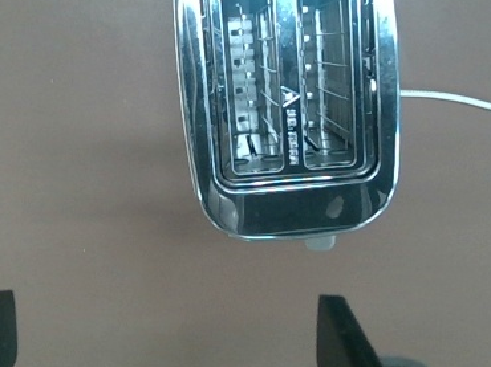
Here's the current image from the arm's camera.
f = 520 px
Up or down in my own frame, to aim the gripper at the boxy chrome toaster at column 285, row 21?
up

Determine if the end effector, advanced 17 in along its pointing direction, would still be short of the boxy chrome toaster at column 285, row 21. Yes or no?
no

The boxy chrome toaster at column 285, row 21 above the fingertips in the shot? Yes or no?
yes

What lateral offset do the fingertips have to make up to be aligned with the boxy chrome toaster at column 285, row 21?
right by 2.7 in

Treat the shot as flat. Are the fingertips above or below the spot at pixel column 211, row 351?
above

